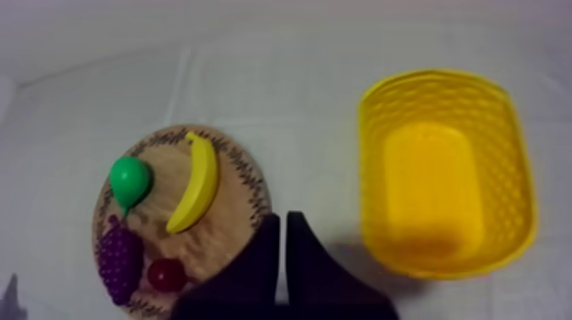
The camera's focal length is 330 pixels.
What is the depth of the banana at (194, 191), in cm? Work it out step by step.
Real span ≈ 12.1 cm
Edges: (187, 227), (206, 139)
Span in the image = √((206 - 187)² + (227 - 139)²) = 90 px
Distance = focal length × real span / span in the image = 330 × 12.1 / 90 = 44.4 cm
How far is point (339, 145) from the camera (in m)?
0.438
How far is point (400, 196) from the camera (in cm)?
39.3
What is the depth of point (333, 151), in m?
0.437
